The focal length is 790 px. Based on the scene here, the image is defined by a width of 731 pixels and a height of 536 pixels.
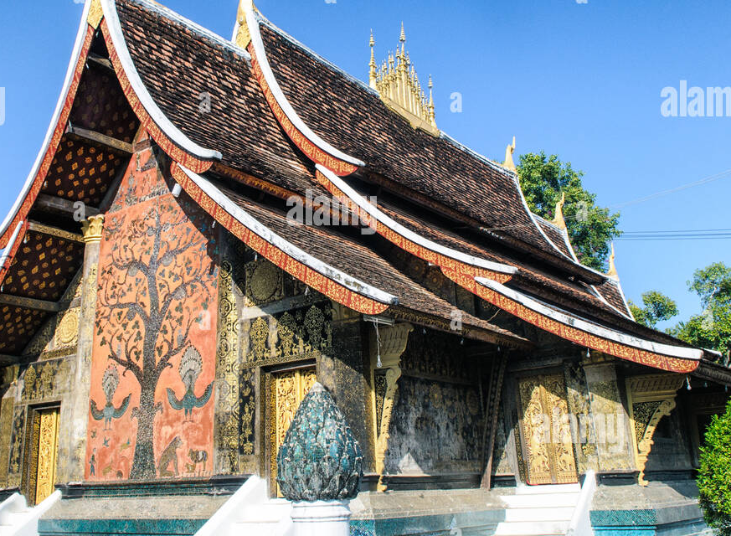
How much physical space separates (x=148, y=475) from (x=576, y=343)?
4988 mm

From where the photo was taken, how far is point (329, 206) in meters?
9.66

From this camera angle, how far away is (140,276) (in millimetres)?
9914

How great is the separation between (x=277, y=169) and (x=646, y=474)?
5673 millimetres

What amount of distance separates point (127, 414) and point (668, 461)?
6.81 metres

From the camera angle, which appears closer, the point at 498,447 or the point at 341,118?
the point at 498,447

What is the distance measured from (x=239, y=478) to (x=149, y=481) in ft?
4.59

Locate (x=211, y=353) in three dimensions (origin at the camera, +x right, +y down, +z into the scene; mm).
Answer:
(-1719, 956, 8760)

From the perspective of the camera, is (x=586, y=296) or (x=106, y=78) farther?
(x=586, y=296)

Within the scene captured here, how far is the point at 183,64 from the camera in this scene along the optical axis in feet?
34.1

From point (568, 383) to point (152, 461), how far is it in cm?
480

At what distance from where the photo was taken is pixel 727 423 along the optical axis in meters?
7.87

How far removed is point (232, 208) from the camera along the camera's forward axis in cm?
809

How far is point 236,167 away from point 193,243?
1.24 m

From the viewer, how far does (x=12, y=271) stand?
34.9 ft

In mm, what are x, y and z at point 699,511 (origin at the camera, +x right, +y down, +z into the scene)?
(3918, 2854, 9521)

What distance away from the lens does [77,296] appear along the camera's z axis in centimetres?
1105

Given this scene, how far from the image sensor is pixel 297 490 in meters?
4.19

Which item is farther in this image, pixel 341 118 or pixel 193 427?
pixel 341 118

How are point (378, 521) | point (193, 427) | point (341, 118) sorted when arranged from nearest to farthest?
point (378, 521)
point (193, 427)
point (341, 118)

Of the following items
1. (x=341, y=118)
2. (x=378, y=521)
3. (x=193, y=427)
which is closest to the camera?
(x=378, y=521)

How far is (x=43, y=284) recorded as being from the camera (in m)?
11.1

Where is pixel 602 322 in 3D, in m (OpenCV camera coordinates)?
(3.17, 0.73, 10.77)
